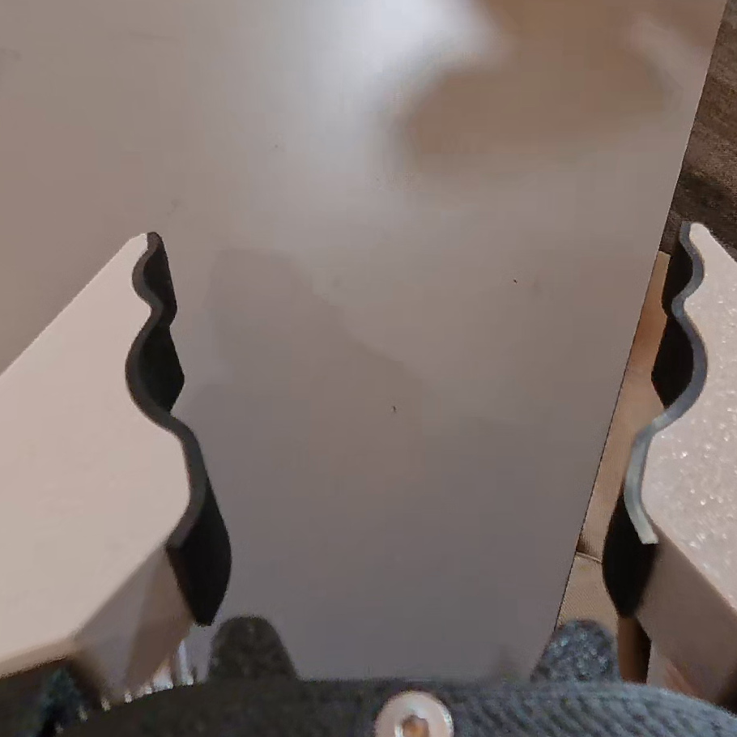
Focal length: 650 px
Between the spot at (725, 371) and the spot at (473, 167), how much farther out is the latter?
By about 12.5 cm.
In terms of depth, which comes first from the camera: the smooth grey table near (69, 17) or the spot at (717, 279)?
The spot at (717, 279) is nearer.
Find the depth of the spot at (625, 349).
The spot at (625, 349) sits about 20.4 cm away.
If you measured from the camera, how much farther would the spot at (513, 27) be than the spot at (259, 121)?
By about 4.7 cm.
